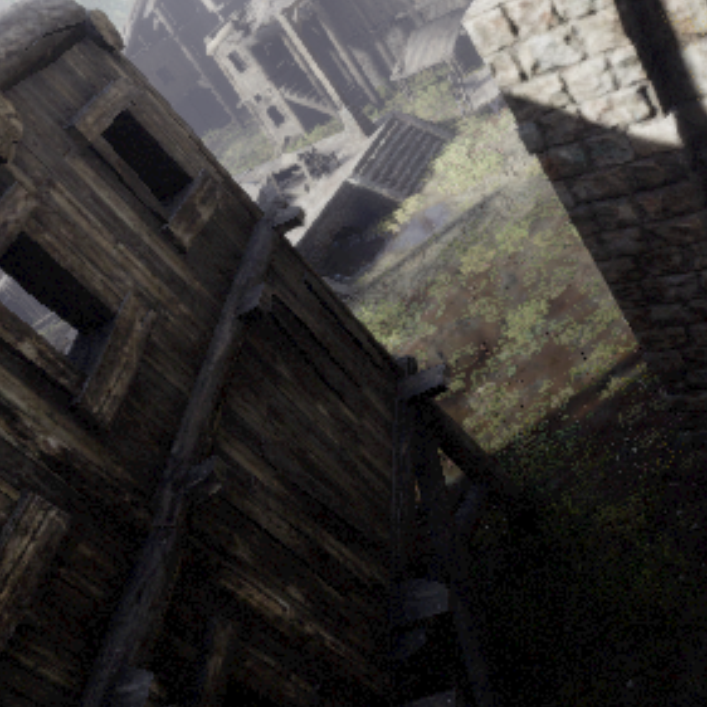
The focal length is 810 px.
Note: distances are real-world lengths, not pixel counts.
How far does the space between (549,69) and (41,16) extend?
177 inches

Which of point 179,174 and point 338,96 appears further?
point 338,96

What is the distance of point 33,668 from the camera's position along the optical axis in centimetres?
479

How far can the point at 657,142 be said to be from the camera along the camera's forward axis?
6.56m

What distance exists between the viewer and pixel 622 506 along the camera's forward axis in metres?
11.5

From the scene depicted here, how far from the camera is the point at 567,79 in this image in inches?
259

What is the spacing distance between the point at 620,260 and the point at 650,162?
3.97 ft

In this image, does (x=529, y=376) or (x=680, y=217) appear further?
(x=529, y=376)

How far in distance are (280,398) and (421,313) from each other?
12502 millimetres

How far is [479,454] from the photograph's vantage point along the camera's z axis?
11.6 meters

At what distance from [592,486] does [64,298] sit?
9.07 meters

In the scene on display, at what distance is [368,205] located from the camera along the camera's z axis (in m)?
26.5

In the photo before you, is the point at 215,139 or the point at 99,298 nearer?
the point at 99,298

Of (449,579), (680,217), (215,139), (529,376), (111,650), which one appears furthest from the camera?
(215,139)

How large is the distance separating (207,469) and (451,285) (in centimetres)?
1488

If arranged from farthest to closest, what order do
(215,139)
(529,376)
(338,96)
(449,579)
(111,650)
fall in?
1. (215,139)
2. (338,96)
3. (529,376)
4. (449,579)
5. (111,650)

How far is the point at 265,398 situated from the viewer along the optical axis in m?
7.78

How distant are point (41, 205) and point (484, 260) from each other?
15.1 m

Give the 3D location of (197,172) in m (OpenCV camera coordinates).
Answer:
(-1.54, -1.86, 8.63)

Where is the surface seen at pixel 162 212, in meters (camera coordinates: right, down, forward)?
(-1.70, -1.29, 7.77)

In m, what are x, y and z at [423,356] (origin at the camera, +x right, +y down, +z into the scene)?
(1.73, 0.06, 18.78)

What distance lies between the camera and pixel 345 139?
1161 inches

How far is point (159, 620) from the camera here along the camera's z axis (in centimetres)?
542
